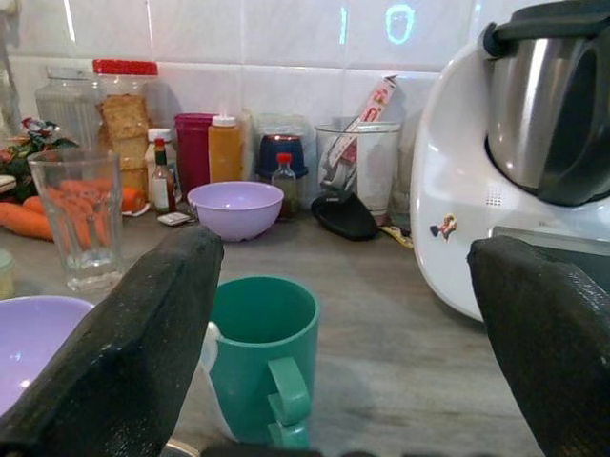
nearer to lens (point <365, 118> / point <424, 241>) = point <424, 241>
nearer to lens (point <482, 226> / point <466, 37>) = point <482, 226>
nearer to lens (point <589, 43> / point <50, 288>) = point <589, 43>
point <571, 300> distance from lens (cm) = 7
direct distance point <571, 300>–point <424, 241> (cm) = 35
